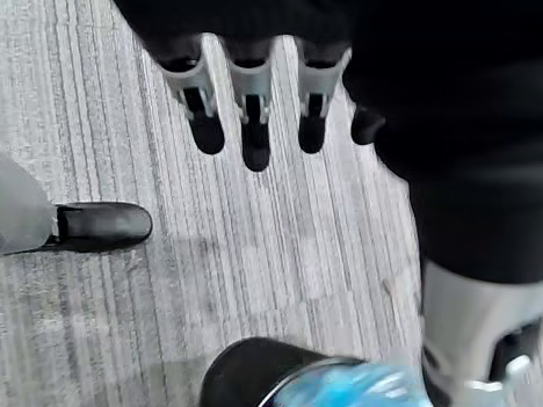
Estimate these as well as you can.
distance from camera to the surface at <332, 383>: 0.285 m
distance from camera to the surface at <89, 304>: 0.486 m
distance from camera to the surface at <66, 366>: 0.462 m
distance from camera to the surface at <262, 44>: 0.104 m
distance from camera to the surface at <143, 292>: 0.510 m
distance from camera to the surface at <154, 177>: 0.543 m
